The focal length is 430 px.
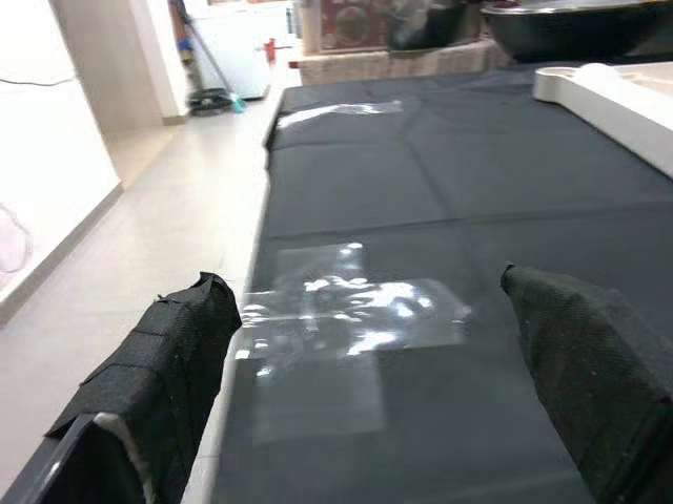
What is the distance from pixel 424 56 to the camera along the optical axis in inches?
40.10

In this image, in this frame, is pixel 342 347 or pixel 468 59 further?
pixel 468 59

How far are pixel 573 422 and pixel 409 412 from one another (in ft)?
0.404

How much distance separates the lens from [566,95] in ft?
1.690

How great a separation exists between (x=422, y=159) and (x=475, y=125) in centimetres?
12.3

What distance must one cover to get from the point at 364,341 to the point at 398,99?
1.652ft

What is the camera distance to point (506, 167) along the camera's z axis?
1.330 feet

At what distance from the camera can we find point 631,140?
0.407 m

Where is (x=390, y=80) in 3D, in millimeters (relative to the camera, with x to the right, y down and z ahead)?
(79, -312, 756)

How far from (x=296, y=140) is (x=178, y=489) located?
1.560 feet

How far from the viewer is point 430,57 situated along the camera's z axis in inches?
40.17

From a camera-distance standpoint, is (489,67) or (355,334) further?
(489,67)

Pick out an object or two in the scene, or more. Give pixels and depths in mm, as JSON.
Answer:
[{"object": "plastic bag", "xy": [352, 309], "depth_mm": 251}]

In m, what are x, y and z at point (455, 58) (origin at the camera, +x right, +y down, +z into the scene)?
(0.262, -0.475, 1.023)

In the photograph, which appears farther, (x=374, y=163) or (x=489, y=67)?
(x=489, y=67)

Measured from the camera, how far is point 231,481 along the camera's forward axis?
173 millimetres

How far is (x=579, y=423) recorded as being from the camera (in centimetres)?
7.6

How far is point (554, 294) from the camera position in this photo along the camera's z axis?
0.274ft
